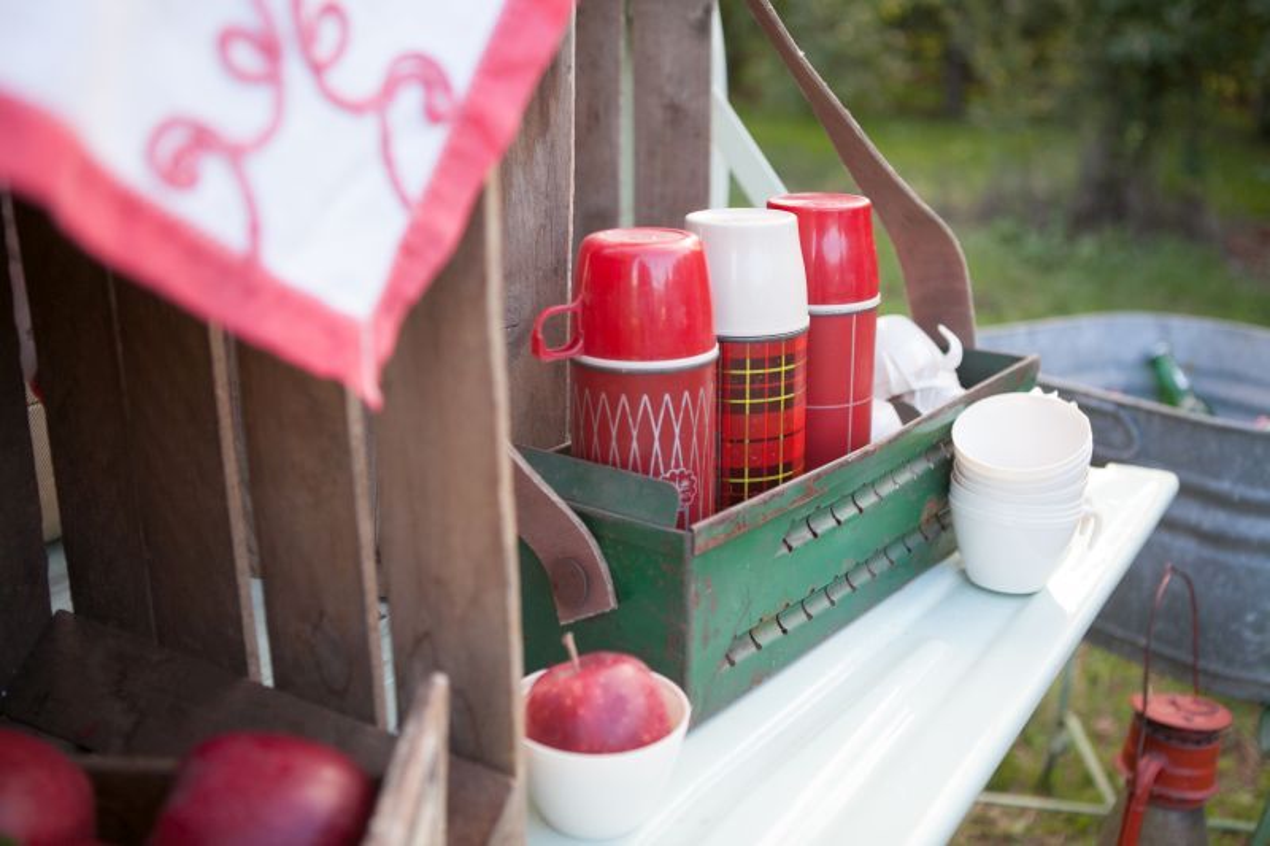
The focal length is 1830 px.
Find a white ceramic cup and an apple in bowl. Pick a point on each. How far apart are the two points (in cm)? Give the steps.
White ceramic cup: pixel (605, 776), depth ~ 105.2 cm
Apple in bowl: pixel (600, 742), depth ~ 105.7 cm
Difference across the image ~ 1.9 cm
Depth difference = 105.7 - 105.2 = 0.5 cm
Distance = sqrt(difference across the image**2 + depth difference**2) = sqrt(1.9**2 + 0.5**2) = 2.0 cm
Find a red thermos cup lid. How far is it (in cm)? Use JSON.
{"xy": [637, 299], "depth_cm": 114.3}
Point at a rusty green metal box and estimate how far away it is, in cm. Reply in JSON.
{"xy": [759, 551], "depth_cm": 118.5}
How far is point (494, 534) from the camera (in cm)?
94.7
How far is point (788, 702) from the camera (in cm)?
123.5
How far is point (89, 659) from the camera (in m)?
1.12
